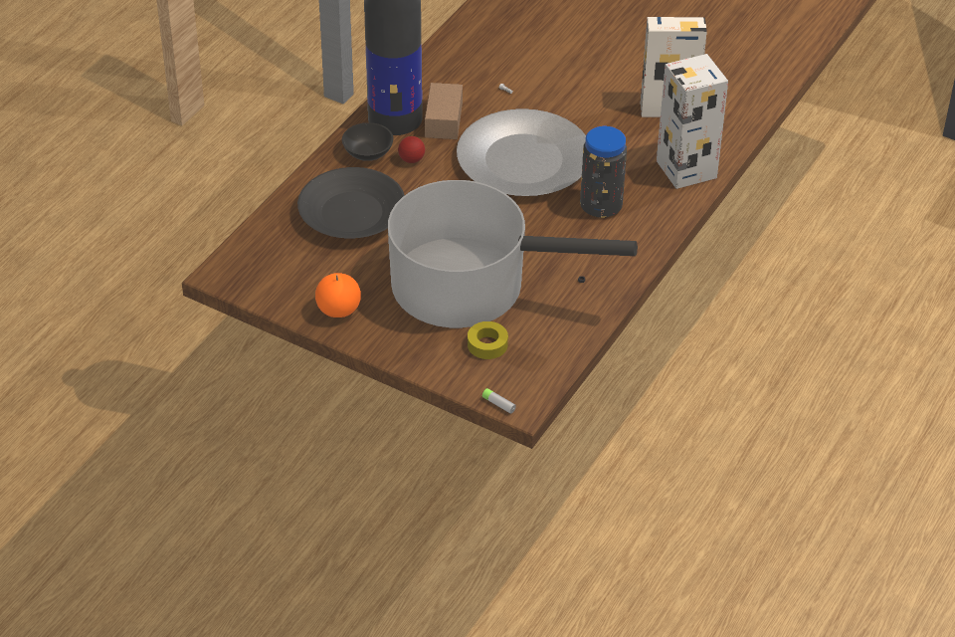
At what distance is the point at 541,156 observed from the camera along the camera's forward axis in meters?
3.317

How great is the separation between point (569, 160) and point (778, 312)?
103.6cm

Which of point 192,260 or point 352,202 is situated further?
point 192,260

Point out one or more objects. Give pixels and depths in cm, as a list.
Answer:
- battery (498, 400): 292.4 cm

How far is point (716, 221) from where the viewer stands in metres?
4.396

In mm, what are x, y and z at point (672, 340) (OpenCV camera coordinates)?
(388, 44, 4141)

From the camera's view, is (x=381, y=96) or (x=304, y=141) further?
(x=304, y=141)

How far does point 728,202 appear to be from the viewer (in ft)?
14.564

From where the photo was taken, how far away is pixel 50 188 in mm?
4451

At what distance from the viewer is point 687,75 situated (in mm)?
3162

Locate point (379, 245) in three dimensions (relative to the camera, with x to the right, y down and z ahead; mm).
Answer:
(-149, -111, 3171)

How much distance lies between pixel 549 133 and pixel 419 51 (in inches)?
9.96

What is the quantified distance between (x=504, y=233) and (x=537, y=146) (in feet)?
0.851

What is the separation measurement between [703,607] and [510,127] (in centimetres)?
93.6

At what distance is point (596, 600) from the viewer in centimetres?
367.7

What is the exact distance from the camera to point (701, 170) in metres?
3.264

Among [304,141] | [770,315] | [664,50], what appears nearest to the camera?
[664,50]

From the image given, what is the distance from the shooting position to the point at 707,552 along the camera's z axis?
375.6 centimetres
